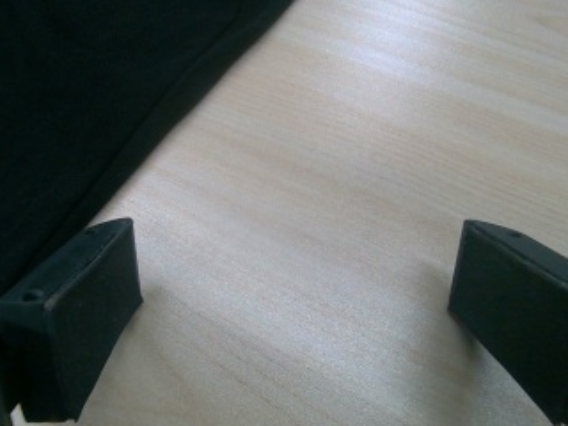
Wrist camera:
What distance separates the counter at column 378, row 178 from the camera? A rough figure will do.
13 cm.
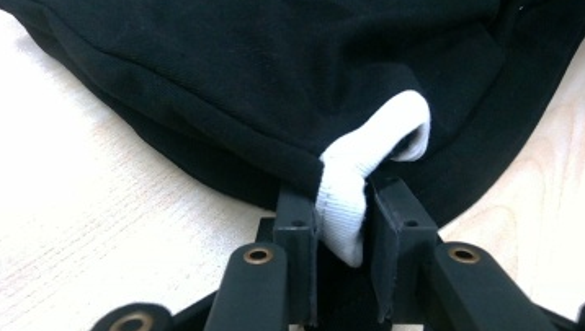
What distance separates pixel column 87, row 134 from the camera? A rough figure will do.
13 cm.
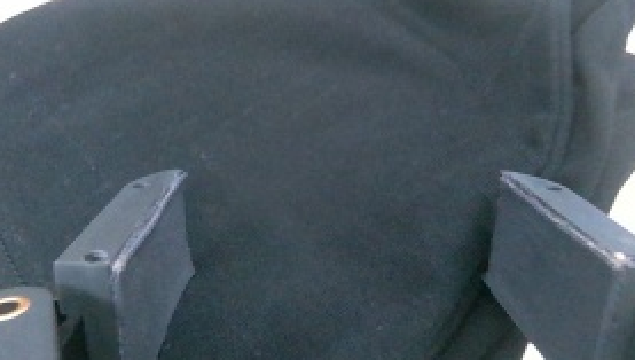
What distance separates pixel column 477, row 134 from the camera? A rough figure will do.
14 cm.
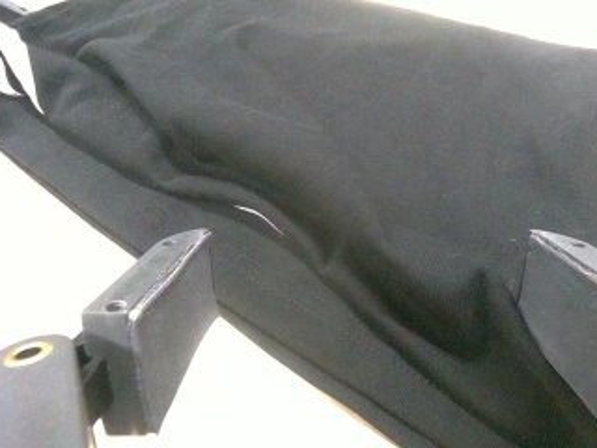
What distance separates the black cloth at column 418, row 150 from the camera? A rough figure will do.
16 cm.
